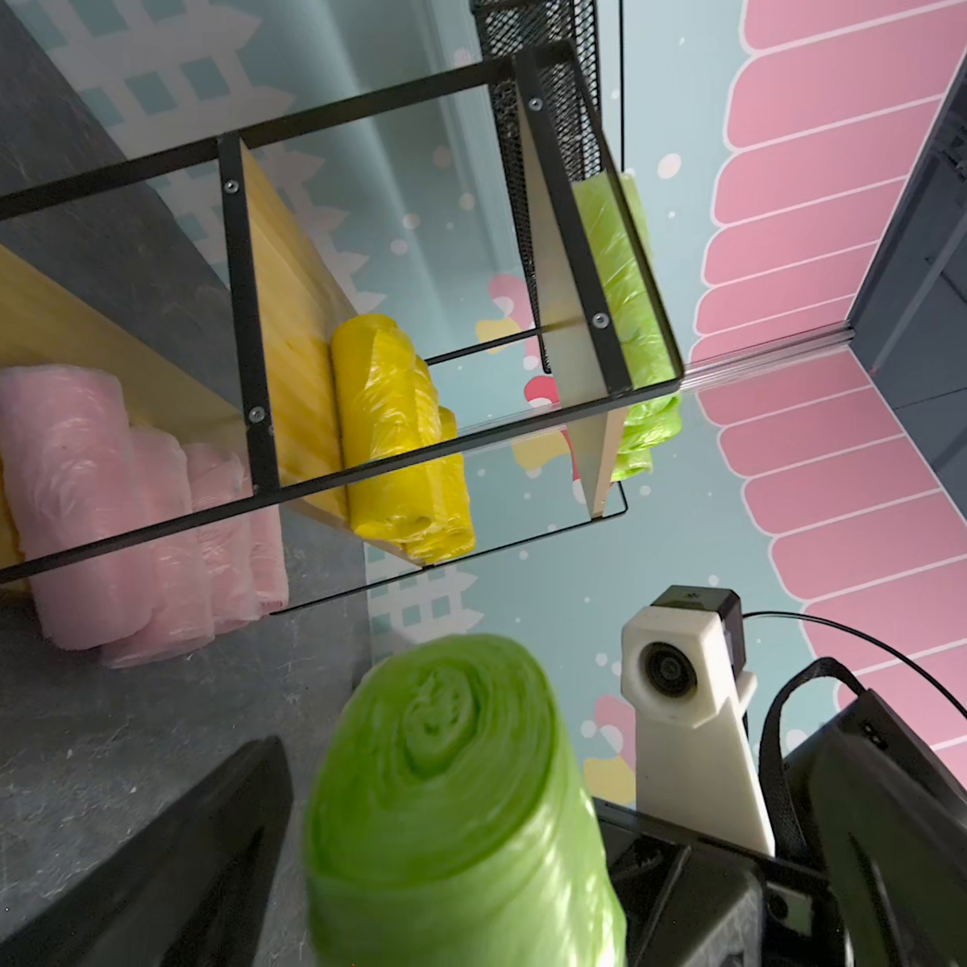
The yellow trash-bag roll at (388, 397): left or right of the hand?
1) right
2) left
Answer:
2) left
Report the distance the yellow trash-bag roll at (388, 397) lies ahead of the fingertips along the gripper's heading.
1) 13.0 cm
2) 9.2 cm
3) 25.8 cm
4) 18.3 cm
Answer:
3) 25.8 cm
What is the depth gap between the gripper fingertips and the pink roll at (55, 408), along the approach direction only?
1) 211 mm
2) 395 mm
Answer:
1) 211 mm
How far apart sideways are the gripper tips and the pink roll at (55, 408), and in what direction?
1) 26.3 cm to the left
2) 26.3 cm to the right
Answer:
1) 26.3 cm to the left
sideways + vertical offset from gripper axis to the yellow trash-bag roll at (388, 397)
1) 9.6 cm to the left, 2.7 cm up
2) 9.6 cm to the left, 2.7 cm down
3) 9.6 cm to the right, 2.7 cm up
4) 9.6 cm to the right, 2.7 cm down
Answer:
2) 9.6 cm to the left, 2.7 cm down
